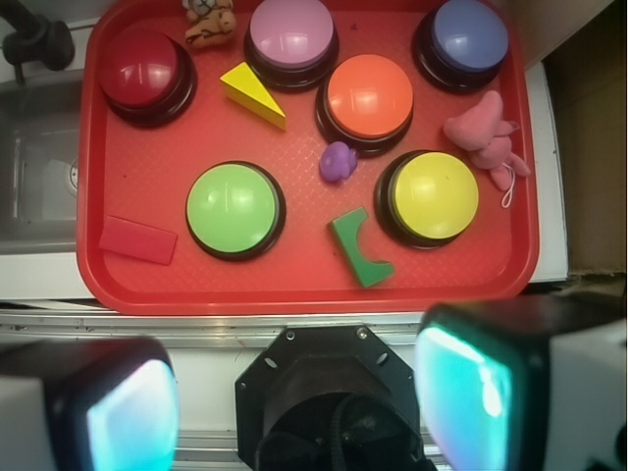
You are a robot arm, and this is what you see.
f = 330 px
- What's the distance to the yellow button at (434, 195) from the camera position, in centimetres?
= 25.1
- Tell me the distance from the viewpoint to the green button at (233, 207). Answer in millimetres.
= 251
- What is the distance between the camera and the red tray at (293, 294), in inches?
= 11.1
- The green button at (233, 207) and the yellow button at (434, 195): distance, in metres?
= 0.157
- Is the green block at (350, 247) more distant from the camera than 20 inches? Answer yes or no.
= no
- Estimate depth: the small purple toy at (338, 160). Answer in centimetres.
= 26.1
